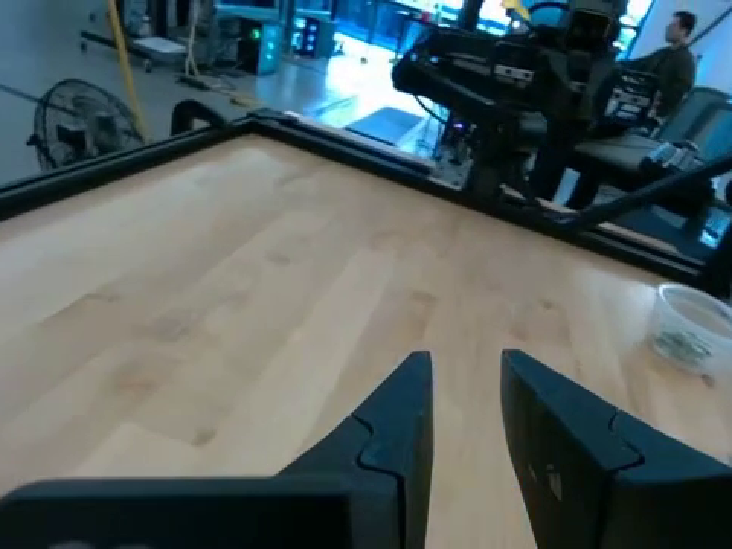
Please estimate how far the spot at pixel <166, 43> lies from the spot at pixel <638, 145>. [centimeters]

Roughly 439.0cm in a straight line.

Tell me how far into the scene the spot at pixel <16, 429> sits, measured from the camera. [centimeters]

Maybe 27.1cm.

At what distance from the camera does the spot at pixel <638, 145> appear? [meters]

I'd estimate 1.171m.

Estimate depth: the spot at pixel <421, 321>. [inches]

The camera is 17.3in from the spot at pixel <421, 321>.

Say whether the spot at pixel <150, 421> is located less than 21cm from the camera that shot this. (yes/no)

No.

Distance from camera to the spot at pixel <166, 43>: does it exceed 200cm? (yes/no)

Yes.

